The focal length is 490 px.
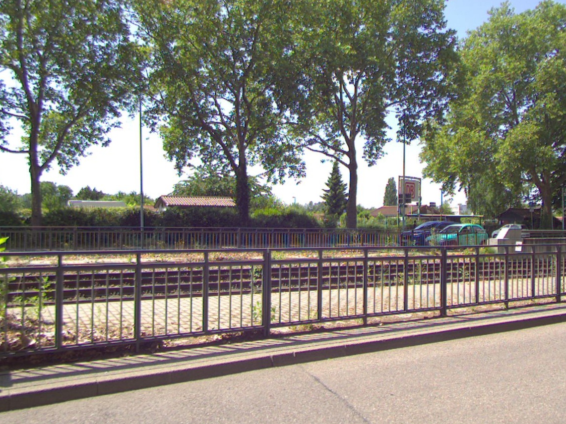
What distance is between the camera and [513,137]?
4242cm

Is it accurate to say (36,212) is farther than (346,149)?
No

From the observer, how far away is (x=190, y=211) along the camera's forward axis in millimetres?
30715

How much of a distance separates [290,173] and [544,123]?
28.0 meters

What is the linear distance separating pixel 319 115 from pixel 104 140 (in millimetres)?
17193

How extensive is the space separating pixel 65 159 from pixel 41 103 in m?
3.73

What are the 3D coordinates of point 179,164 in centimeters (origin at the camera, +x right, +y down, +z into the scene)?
(-687, -300, 3234)

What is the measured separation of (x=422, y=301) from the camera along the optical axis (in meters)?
6.80

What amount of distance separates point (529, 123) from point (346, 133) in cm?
1676

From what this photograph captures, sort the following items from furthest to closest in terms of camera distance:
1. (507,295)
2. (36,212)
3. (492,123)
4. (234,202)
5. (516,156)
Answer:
(492,123) → (516,156) → (234,202) → (36,212) → (507,295)

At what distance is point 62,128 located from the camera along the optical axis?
27106 mm

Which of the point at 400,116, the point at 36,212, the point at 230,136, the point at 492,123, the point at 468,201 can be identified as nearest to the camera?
the point at 36,212

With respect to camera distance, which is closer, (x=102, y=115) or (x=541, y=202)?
(x=102, y=115)

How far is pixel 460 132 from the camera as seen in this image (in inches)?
1779

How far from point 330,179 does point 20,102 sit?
176 feet

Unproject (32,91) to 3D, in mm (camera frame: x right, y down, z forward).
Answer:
(-13961, -6446, 27223)

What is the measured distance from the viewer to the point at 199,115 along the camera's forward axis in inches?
1203

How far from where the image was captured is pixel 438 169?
169 ft

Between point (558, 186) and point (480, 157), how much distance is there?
11.2 m

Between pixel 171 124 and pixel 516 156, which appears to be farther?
pixel 516 156

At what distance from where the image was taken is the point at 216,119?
111 feet

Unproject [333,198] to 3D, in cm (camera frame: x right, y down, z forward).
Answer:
(749, -196, 7270)

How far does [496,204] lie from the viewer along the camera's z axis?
69089 millimetres
